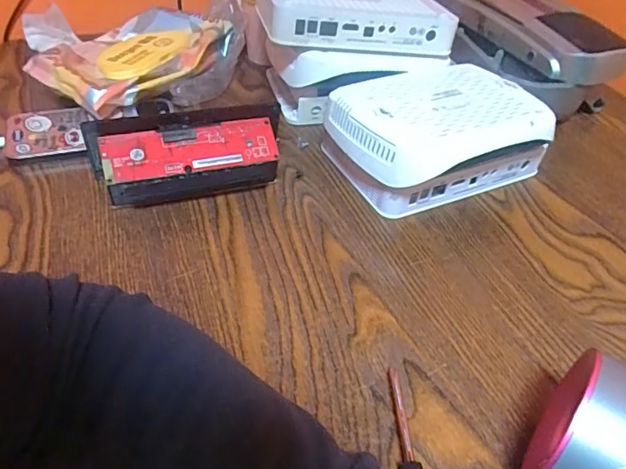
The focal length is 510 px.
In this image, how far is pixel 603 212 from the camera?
438 millimetres

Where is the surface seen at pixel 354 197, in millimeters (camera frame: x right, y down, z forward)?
(36, -31, 432)

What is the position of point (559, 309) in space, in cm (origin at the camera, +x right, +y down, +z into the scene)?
(17.3, 5.3, 35.7)

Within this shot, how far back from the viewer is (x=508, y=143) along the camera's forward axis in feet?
1.266

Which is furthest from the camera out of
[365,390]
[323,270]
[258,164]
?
[258,164]

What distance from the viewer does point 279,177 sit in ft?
1.460

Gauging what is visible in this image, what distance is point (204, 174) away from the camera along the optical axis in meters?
0.404

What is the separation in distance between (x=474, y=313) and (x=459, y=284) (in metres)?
0.026

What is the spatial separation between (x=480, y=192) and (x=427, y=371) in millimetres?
192

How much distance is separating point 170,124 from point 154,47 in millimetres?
189

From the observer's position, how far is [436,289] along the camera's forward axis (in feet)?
1.194

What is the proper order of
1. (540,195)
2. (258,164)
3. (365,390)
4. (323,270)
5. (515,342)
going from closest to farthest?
(365,390)
(515,342)
(323,270)
(258,164)
(540,195)

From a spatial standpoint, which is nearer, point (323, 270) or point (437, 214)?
point (323, 270)

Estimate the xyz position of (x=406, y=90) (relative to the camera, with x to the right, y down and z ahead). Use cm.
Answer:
(7.7, -11.9, 42.1)

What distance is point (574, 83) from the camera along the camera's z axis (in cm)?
48.9

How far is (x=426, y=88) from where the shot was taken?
0.429 m

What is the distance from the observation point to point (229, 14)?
0.576 m

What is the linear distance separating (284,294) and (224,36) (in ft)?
1.121

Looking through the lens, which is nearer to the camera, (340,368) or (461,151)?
(340,368)

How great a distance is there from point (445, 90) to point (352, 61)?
3.44 inches

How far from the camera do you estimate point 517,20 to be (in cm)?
51.5

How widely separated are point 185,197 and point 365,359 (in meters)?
0.201

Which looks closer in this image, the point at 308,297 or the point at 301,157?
the point at 308,297
